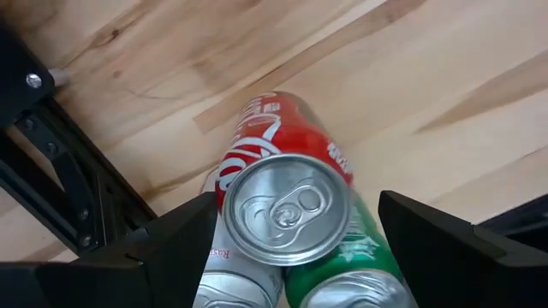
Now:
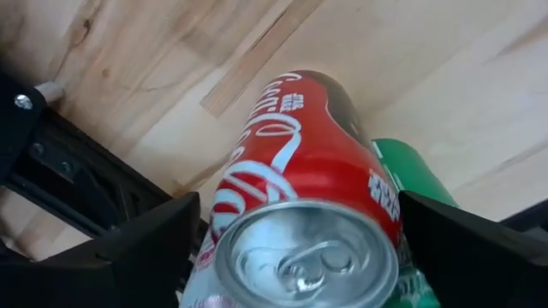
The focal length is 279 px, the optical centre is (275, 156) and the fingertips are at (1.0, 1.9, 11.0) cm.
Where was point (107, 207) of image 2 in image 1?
[84, 193]
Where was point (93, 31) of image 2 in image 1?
[118, 39]
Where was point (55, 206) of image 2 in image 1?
[20, 190]
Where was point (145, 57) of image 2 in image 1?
[157, 71]
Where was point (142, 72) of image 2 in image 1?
[151, 82]
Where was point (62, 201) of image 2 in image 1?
[29, 185]
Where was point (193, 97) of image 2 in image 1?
[189, 113]
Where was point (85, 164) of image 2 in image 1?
[70, 150]
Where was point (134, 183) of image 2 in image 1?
[110, 176]
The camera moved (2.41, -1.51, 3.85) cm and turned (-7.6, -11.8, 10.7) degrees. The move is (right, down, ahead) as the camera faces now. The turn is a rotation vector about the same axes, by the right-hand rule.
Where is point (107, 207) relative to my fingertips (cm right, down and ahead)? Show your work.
Match in image 1: (84, 193)
Lens distortion: small
Corrected for the turn = (84, 193) rotated by (7.6, 11.8, -10.7) degrees = (166, 180)
Shift in x = 166 − 107 = 59 px
Pixels from centre = 166 − 275 = -109 px
Depth = (focal length × move right − pixels from centre × move ahead) / shift = (279 × 2.41 − (-109) × 3.85) / 59 = (672.39 − (-419.65)) / 59 = 1092.04 / 59 = 18.5 cm
Right of the camera ≈ -11.3 cm
Down from the camera ≈ 3.4 cm
Offset = (right, down, depth) − fingertips = (-11.3, 3.4, 18.5) − (1.0, 1.9, 11.0) = (-12.3, 1.5, 7.5) cm
Is that point where the fingertips would close? no
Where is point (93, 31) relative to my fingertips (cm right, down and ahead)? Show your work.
Match in image 1: (118, 39)
Lens distortion: small
Corrected for the turn = (118, 39) rotated by (7.6, 11.8, -10.7) degrees = (159, 33)
Shift in x = 159 − 93 = 66 px
Pixels from centre = 159 − 275 = -116 px
Depth = (focal length × move right − pixels from centre × move ahead) / shift = (279 × 2.41 − (-116) × 3.85) / 66 = (672.39 − (-446.6)) / 66 = 1118.99 / 66 = 17.0 cm
Right of the camera ≈ -11.3 cm
Down from the camera ≈ -7.8 cm
Offset = (right, down, depth) − fingertips = (-11.3, -7.8, 17.0) − (1.0, 1.9, 11.0) = (-12.3, -9.7, 6.0) cm
Is that point where the fingertips would close? no
